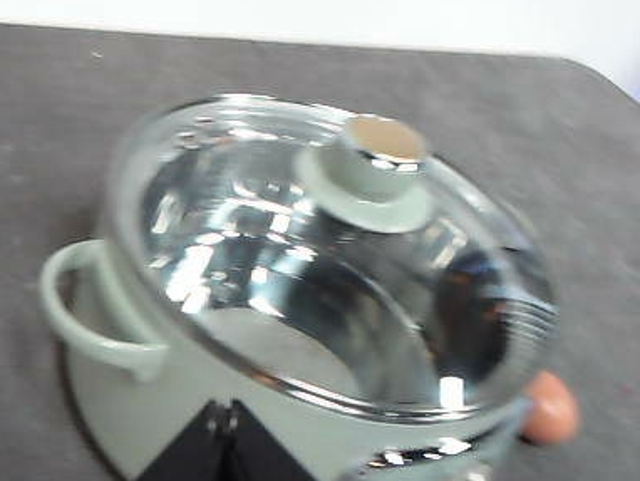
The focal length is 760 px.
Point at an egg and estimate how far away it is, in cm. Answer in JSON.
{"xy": [552, 423], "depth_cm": 49.7}
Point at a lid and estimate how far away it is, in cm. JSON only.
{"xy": [272, 255], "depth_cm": 49.1}
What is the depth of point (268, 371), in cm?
30.1
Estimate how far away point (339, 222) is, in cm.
34.8
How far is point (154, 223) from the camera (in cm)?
40.1
